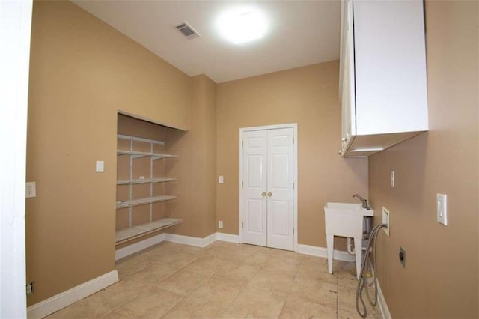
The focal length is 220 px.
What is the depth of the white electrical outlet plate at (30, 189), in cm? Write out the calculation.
Endpoints: (30, 181), (30, 198)
Actual span ≈ 14.3 cm
Apparent span = 198 − 181 = 17 px
Depth = focal length × actual span ÷ apparent span = 220 × 14.3 ÷ 17 = 185.1 cm
